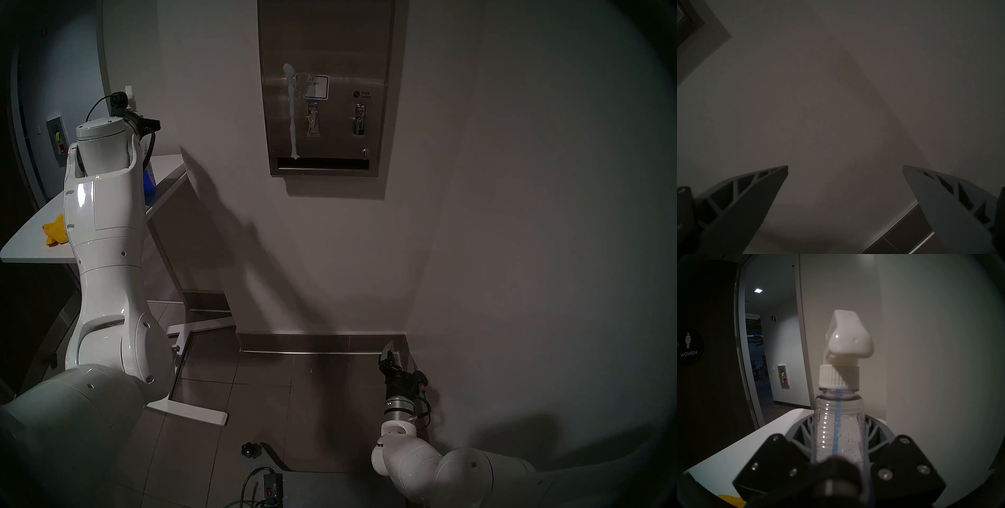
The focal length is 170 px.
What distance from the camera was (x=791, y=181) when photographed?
0.486 m

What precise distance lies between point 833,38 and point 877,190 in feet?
1.544

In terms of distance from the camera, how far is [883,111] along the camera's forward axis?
505 mm

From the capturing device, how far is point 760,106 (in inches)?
17.37

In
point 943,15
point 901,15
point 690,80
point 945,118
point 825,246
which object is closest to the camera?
point 943,15

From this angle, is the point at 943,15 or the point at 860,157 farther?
the point at 860,157

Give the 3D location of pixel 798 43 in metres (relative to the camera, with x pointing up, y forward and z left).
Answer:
(0.219, 0.434, 0.113)

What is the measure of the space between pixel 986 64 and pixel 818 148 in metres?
0.413

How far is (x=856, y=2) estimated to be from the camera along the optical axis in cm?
27.6

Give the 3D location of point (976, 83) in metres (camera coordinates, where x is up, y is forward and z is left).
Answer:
(0.055, 0.198, -0.175)

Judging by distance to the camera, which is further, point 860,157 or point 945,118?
point 860,157

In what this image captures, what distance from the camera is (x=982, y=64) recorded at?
0.560 ft

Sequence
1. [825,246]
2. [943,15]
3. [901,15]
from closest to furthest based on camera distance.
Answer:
[943,15] → [901,15] → [825,246]

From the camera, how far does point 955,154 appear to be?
1.229ft

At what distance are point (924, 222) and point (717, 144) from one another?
2.389 feet

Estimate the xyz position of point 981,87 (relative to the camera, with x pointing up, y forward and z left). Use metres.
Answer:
(0.050, 0.195, -0.180)

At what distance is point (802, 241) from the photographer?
52.1 centimetres

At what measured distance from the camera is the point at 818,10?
417 millimetres

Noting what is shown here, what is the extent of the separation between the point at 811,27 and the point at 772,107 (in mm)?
236

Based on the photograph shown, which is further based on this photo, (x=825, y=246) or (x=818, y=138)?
(x=825, y=246)

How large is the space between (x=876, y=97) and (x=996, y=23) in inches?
14.68

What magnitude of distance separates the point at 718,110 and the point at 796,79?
21.7cm

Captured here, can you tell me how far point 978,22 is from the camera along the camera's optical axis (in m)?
0.142
